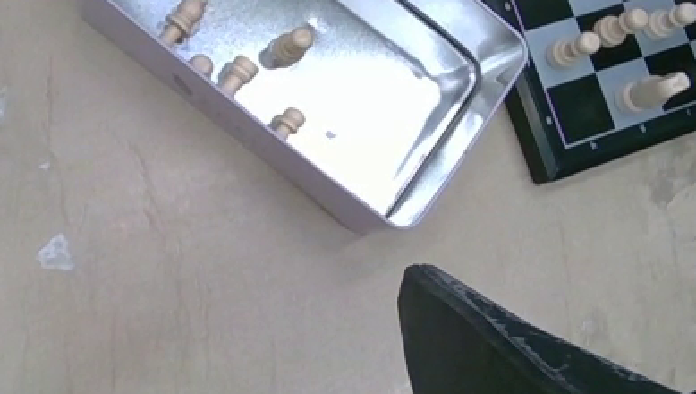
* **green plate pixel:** Not in frame.
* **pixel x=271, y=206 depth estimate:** 38 cm.
